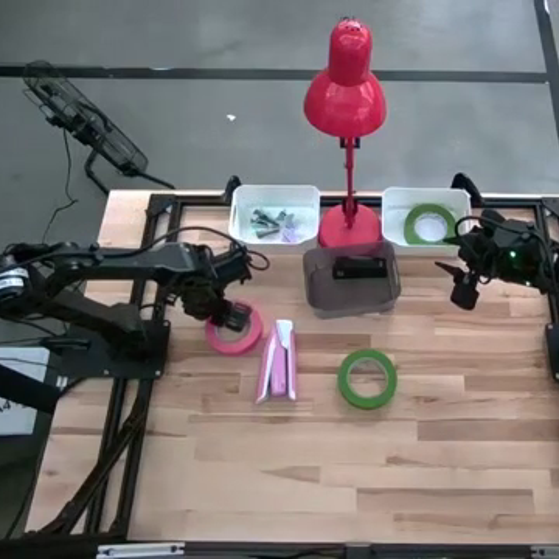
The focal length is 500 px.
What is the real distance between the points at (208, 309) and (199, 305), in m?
0.035
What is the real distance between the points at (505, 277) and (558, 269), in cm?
9.3
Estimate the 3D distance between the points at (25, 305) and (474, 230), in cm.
73.6
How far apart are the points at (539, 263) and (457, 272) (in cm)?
15.6
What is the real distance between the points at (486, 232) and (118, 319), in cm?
69.4
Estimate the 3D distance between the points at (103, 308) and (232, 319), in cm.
23.1
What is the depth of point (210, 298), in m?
0.945
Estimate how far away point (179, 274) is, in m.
0.811
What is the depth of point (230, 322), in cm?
97.3
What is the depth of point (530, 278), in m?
0.834
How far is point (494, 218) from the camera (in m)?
0.911
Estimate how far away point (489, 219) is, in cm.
90.9
